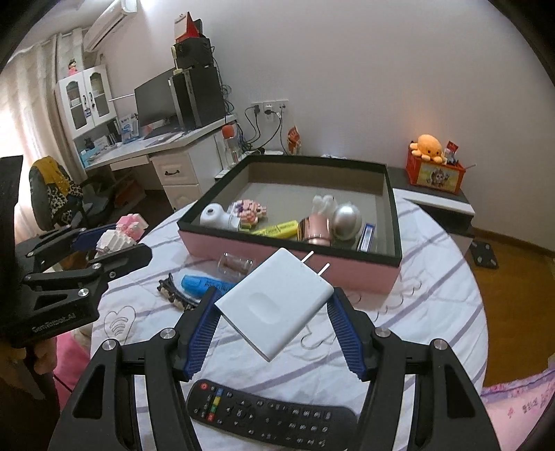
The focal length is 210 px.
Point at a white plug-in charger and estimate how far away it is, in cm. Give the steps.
Location: (270, 306)
Edges: (254, 269), (307, 322)
Apparent span = sqrt((307 - 254)^2 + (322 - 269)^2) = 75 px
Physical span: about 3.7 cm
Distance = focal length * physical span / apparent span = 210 * 3.7 / 75 = 10.4 cm
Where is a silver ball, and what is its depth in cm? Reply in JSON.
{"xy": [346, 223], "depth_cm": 25.7}
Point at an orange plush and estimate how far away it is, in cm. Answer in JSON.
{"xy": [428, 147], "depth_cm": 79.3}
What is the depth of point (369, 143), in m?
1.096
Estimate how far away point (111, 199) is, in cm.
147.1
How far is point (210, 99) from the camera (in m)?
1.029
